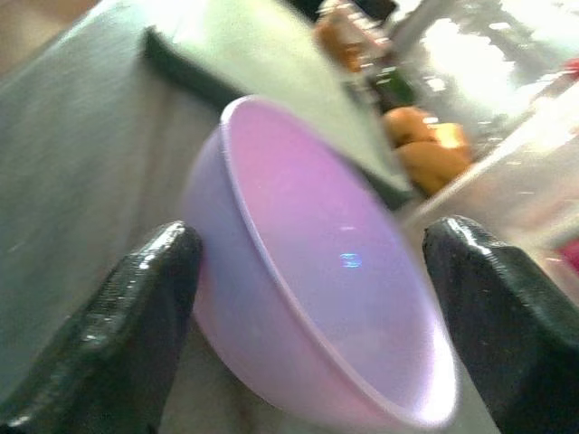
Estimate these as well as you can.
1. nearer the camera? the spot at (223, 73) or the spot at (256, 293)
The spot at (256, 293)
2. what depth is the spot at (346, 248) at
~19 cm
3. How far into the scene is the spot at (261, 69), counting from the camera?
~30 cm
